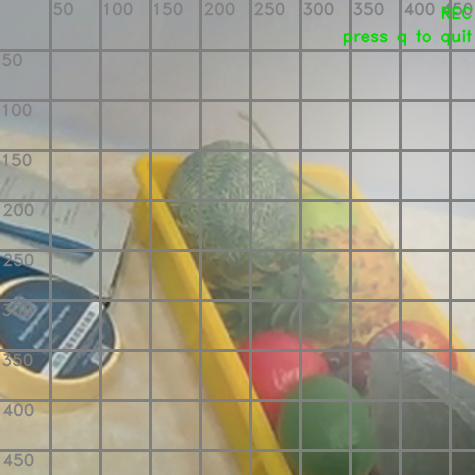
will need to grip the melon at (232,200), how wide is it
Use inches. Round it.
4

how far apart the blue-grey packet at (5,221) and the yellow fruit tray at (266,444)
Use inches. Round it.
11

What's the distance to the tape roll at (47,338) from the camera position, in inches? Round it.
24

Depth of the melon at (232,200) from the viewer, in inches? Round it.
27

